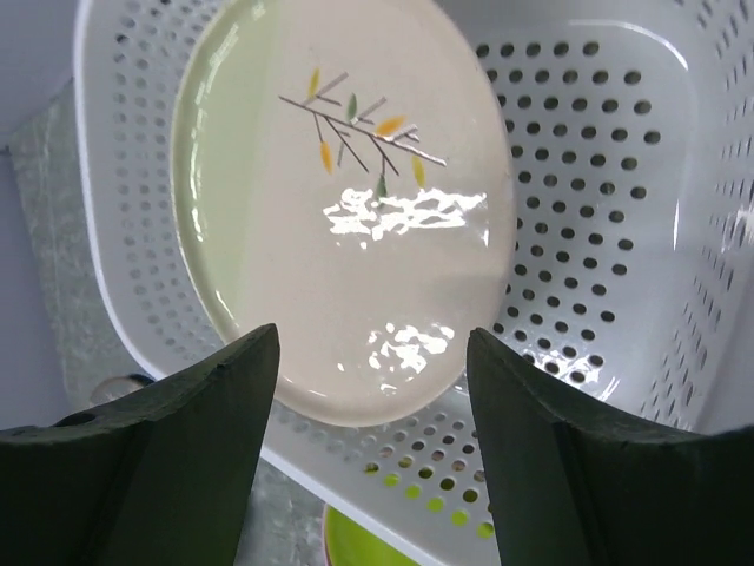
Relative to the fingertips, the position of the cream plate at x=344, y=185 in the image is higher.
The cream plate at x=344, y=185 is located 8 cm from the end effector's fingertips.
